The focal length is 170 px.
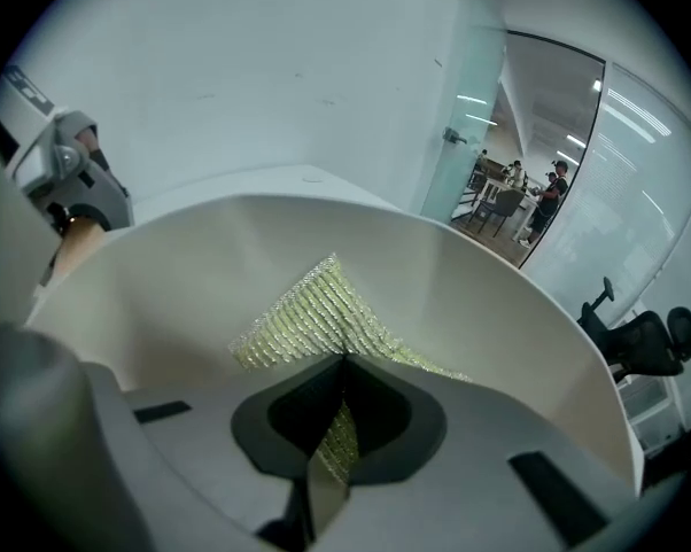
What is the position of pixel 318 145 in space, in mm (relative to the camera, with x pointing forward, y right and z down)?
(547, -103, -486)

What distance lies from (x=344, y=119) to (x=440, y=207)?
1.082 m

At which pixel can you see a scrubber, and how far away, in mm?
(309, 317), 118 mm

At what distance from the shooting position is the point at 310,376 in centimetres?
7.5

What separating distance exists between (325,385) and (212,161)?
629mm

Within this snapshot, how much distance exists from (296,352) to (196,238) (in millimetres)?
102

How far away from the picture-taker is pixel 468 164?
1.144 m

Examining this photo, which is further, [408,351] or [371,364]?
[408,351]

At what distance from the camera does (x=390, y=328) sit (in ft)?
0.390

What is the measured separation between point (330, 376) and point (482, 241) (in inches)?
106.49

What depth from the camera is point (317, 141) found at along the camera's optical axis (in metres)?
0.535

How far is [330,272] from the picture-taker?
0.400 feet

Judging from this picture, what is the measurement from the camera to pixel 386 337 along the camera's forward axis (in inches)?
4.62

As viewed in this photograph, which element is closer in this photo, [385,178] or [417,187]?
[385,178]

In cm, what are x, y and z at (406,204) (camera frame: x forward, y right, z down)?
(111.3, 42.8, -49.6)

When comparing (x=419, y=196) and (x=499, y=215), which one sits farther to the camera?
(x=499, y=215)

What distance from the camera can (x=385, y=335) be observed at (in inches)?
4.63

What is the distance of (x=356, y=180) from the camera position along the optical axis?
0.753 metres
